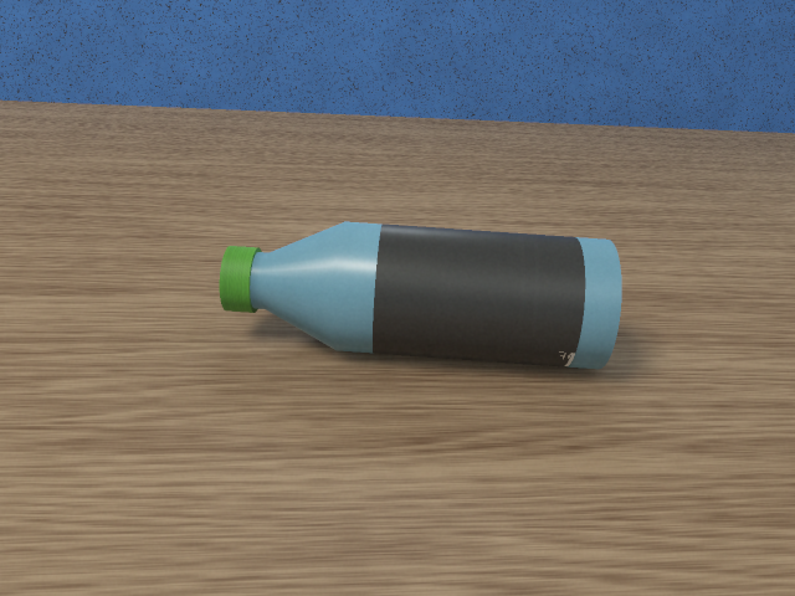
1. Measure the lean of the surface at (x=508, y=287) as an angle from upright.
31°
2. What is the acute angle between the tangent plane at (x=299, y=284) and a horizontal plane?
71°
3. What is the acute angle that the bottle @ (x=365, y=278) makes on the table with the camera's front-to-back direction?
89°
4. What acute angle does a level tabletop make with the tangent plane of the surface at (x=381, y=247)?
31°
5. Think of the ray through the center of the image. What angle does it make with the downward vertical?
67°
